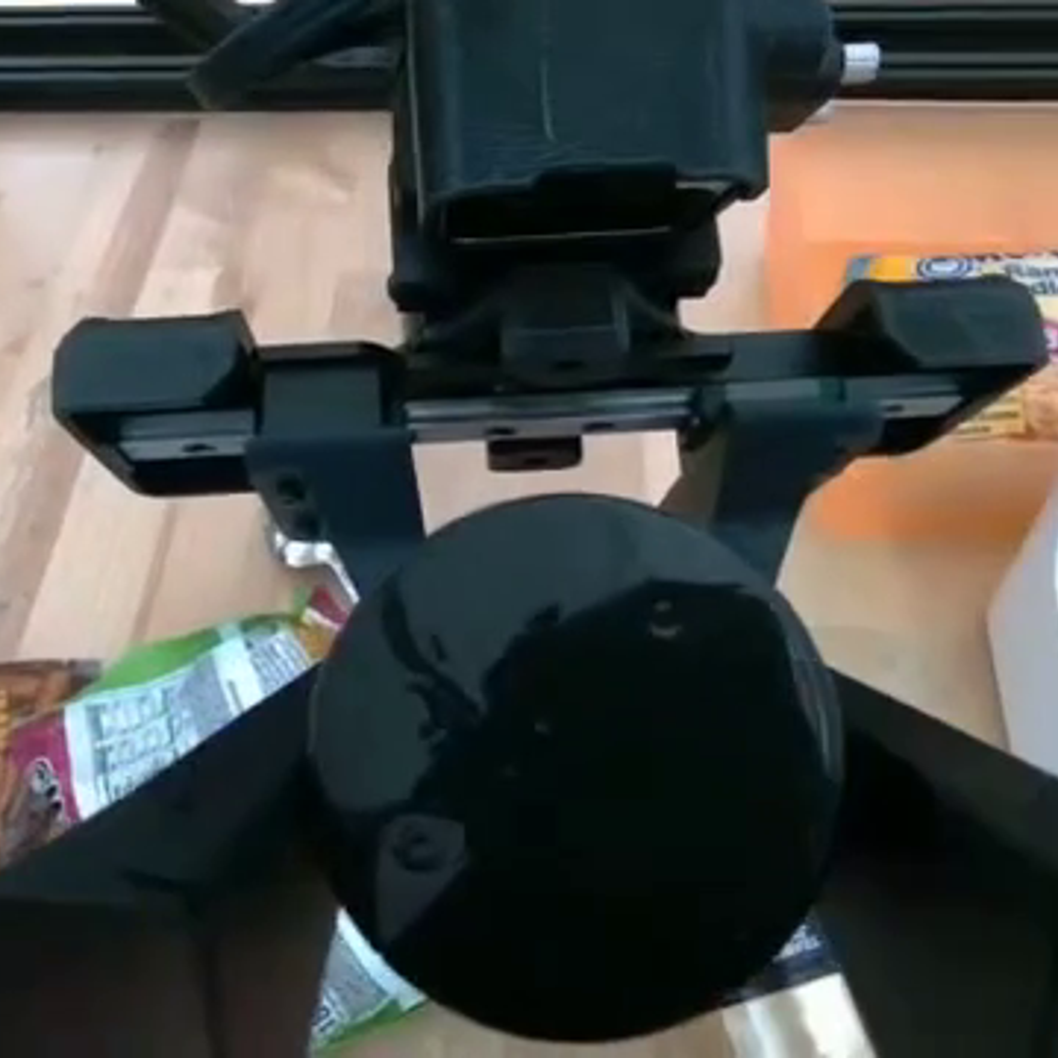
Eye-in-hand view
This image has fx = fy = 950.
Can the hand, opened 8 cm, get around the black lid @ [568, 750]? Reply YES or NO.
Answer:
YES
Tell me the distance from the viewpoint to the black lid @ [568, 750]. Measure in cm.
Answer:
7.7 cm
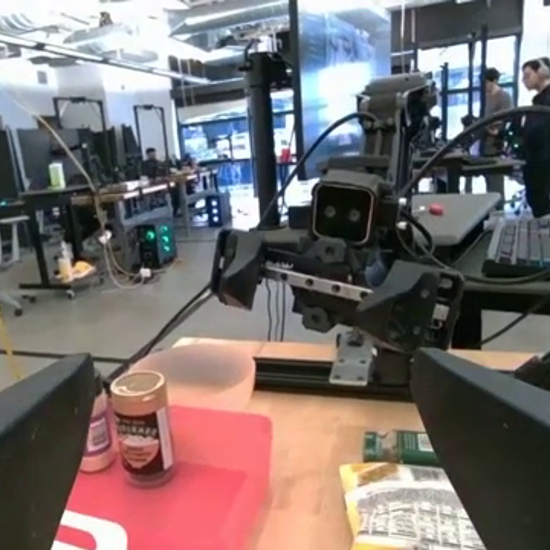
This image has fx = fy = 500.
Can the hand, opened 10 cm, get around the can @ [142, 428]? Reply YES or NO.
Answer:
YES
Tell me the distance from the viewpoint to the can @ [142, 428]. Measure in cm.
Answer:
50.9 cm
